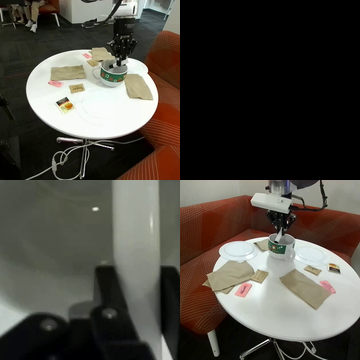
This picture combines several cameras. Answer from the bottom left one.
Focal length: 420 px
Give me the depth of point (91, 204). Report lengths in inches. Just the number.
9.6

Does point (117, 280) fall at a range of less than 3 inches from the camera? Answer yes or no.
no

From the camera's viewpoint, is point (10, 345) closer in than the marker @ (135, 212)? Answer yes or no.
yes

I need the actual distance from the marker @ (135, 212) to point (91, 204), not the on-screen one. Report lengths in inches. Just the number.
3.5

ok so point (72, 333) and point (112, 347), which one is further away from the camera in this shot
point (72, 333)

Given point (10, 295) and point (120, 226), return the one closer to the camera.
point (120, 226)

